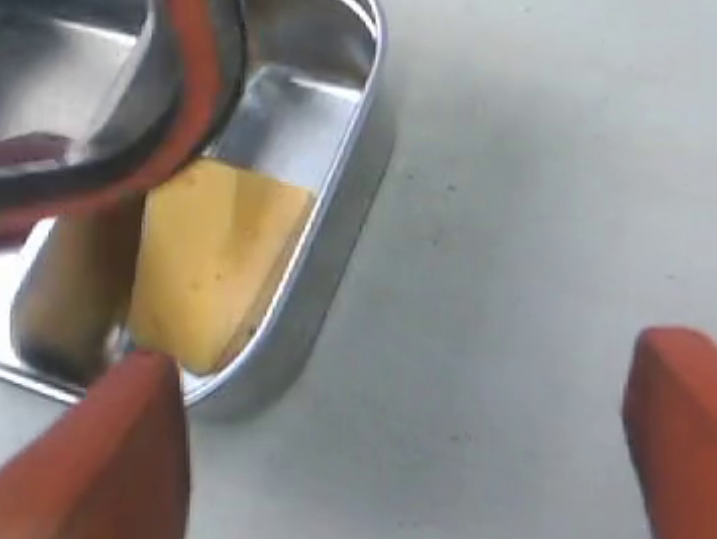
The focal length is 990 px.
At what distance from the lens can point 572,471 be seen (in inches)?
11.41

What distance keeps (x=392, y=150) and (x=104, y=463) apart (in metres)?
0.25

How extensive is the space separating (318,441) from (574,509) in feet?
0.26

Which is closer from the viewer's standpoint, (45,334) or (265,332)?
(265,332)

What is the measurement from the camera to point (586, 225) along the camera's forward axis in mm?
312

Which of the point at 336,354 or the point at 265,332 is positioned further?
the point at 336,354

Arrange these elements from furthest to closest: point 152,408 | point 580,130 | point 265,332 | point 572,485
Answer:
point 580,130
point 572,485
point 265,332
point 152,408

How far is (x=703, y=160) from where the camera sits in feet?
1.01

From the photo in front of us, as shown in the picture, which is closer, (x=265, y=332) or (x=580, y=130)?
(x=265, y=332)

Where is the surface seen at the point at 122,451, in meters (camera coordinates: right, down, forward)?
(-0.022, 0.017, 0.099)

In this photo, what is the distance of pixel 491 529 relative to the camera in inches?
11.45

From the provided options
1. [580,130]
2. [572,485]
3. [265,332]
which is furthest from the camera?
[580,130]

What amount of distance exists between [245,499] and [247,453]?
0.53 inches

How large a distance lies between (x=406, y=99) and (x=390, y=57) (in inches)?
0.76

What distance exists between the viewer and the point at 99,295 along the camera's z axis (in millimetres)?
329

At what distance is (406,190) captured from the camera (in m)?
0.33

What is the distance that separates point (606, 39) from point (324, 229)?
0.428 feet

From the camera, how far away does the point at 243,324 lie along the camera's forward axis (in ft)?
1.02

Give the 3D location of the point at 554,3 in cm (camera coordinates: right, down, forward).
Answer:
(7.0, -9.4, 34.3)

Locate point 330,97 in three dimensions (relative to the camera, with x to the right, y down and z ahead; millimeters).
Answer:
(-10, -61, 351)

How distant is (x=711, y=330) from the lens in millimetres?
292

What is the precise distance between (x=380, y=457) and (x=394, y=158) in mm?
99

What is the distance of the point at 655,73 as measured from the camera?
12.74 inches
